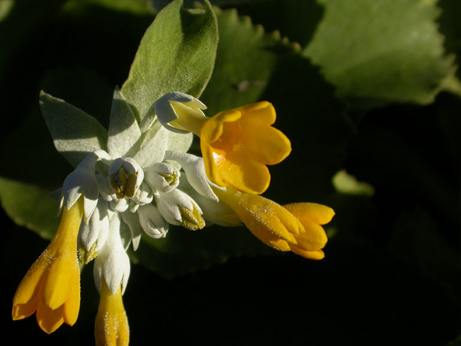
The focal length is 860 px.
The open yellow flower located at x=229, y=139 lies at roughly 11.4 centimeters from the camera.
Seen from the camera, the yellow flower tube located at x=53, y=278 lies at a depth of 11.4 centimeters.
The estimated depth of the flower cluster located at x=161, y=205 from the camera is 13.0 centimeters.
From the viewpoint of this photo, the spot at pixel x=377, y=203 is 18.7 centimeters away.
The spot at pixel x=47, y=57 lies at roughly 16.8 centimeters from the camera.
